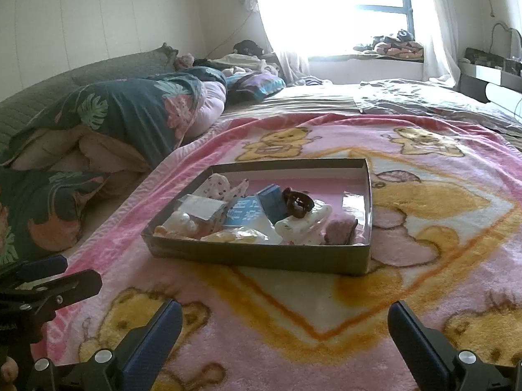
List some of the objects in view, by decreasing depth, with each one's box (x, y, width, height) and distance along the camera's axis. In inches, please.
- clothes pile: [354, 30, 70, 31]; 78.4 in
- clothes pile: [174, 40, 112, 64]; 54.2 in
- clear plastic package: [200, 227, 69, 17]; 11.7 in
- brown hair claw clip: [282, 187, 32, 32]; 11.4 in
- pink cloth: [325, 213, 33, 33]; 11.0 in
- shallow cardboard box: [142, 158, 230, 117]; 9.8 in

